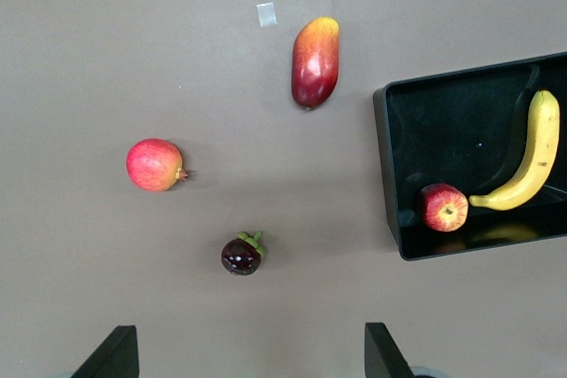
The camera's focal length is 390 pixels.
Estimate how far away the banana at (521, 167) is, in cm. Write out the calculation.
True span ≈ 16.4 cm
Edge pixels: (495, 209), (559, 108)
Span in the image = √((559 − 495)² + (209 − 108)²) = 120 px
Distance from the camera = focal length × true span ÷ span in the image = 390 × 16.4 ÷ 120 = 53.3 cm
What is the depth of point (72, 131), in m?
0.59
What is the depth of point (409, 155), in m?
0.59
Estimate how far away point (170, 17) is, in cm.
54.5
